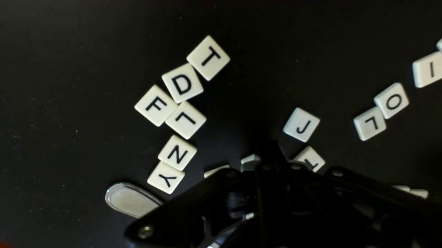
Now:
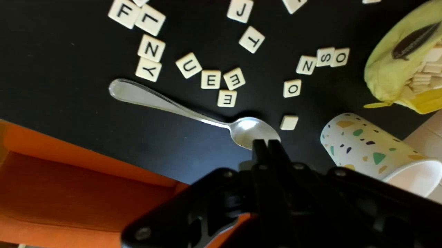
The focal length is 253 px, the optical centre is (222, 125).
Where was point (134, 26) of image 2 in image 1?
[164, 124]
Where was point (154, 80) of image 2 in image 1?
[170, 191]
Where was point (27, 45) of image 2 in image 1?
[16, 124]
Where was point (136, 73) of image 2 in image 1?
[149, 180]
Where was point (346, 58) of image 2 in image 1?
hidden
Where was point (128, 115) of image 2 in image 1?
[121, 231]
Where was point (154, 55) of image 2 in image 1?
[178, 162]
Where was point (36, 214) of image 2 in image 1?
out of view
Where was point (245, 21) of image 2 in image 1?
[305, 140]
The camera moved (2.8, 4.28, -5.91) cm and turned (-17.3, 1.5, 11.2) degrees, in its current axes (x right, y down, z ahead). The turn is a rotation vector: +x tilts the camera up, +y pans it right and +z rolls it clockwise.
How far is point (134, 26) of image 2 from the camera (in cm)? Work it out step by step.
Same point in image 1: (164, 124)
Lens distortion: small
Corrected for the turn = (164, 124) rotated by (17.3, -1.5, -11.2) degrees = (148, 58)
Parallax in y = 58 − 26 = 32 px
Pixels from centre = 58 − 125 = -67 px
Depth = (focal length × move down − pixels from centre × move ahead) ÷ parallax = (253 × 4.28 − (-67) × (-5.91)) ÷ 32 = (1082.84 − 395.97) ÷ 32 = 686.87 ÷ 32 = 21.5 cm
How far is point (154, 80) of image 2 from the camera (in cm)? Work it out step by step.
Same point in image 1: (170, 191)
Lens distortion: small
Corrected for the turn = (170, 191) rotated by (17.3, -1.5, -11.2) degrees = (171, 123)
Parallax in y = 123 − 80 = 43 px
Pixels from centre = 123 − 125 = -2 px
Depth = (focal length × move down − pixels from centre × move ahead) ÷ parallax = (253 × 4.28 − (-2) × (-5.91)) ÷ 43 = (1082.84 − 11.82) ÷ 43 = 1071.02 ÷ 43 = 24.9 cm
